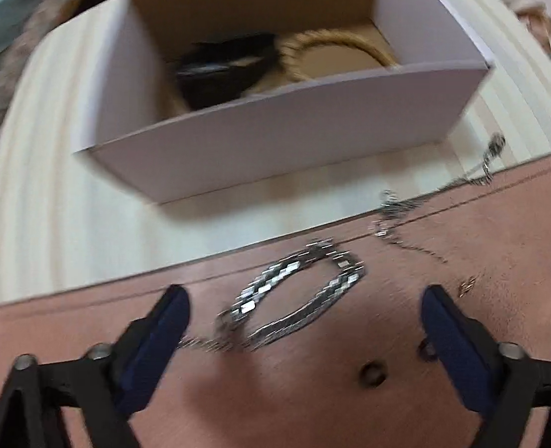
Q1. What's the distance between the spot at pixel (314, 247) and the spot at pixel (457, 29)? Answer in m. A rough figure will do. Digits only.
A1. 0.13

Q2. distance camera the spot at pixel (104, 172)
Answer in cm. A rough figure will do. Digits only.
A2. 12

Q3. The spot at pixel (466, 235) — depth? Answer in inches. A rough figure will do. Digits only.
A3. 6

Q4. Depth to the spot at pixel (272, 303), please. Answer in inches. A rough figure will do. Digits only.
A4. 6

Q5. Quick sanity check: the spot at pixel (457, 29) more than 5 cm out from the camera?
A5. Yep.

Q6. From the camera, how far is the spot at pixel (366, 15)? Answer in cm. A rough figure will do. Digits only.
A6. 18

